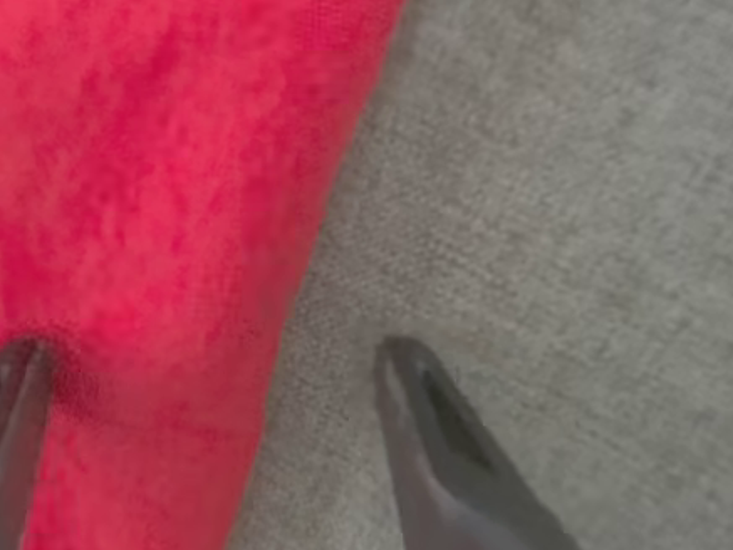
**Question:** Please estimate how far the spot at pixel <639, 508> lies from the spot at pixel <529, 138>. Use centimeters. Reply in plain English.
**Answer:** Straight-line distance, the spot at pixel <639, 508> to the spot at pixel <529, 138>: 4.2 cm.

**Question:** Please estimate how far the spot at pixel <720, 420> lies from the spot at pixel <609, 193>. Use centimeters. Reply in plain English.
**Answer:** Straight-line distance, the spot at pixel <720, 420> to the spot at pixel <609, 193>: 2.6 cm.

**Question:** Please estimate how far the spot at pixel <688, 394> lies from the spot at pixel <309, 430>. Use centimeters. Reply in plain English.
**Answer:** Straight-line distance, the spot at pixel <688, 394> to the spot at pixel <309, 430>: 4.3 cm.

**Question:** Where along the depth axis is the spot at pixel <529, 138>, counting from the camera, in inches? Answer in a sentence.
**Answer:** The spot at pixel <529, 138> has a depth from the camera of 3.6 in.

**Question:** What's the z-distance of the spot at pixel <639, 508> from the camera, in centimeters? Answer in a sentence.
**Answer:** In this image, the depth of the spot at pixel <639, 508> is roughly 9.6 cm.

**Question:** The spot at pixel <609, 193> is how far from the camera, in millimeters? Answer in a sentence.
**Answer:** The camera is separated from the spot at pixel <609, 193> by 92 mm.

